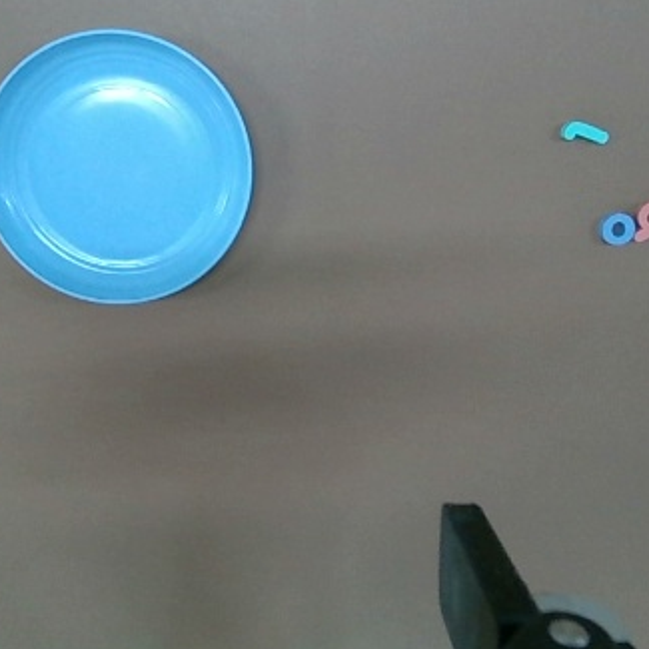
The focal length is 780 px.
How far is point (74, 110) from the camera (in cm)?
56.3
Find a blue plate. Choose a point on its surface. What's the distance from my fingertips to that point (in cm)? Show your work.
Where the fingertips would meet: pixel (215, 521), depth ~ 16.4 cm
Blue plate: pixel (112, 140), depth ~ 56.7 cm
Ahead = object depth - fingertip depth = 56.7 - 16.4 = 40.3 cm
Right of the fingertips ~ -10.0 cm
Down from the fingertips ~ -12.6 cm
Distance = sqrt(ahead**2 + right**2 + down**2) = sqrt(40.3**2 + (-10.0)**2 + (-12.6)**2) = 43.4 cm
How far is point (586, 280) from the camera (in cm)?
59.5
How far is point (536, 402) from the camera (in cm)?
61.2
